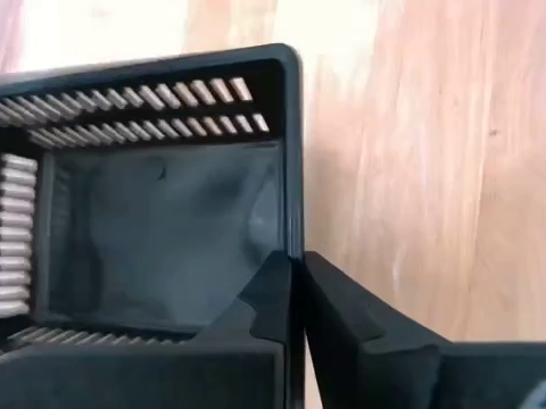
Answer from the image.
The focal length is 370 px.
The spot at (506, 180) appears at a camera distance of 141mm.
By my estimate, the spot at (184, 206) is 163mm from the camera.
The spot at (233, 207) is at a depth of 157mm.
The distance from the camera to the spot at (330, 114) comes out to 160mm.
The spot at (184, 318) sits 157mm from the camera.
